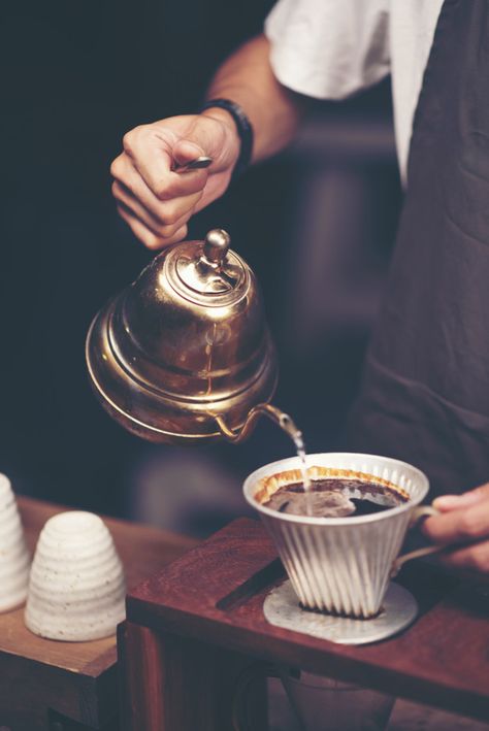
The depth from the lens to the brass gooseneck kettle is 978 mm.
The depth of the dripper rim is 880 mm.
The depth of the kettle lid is 995 mm.
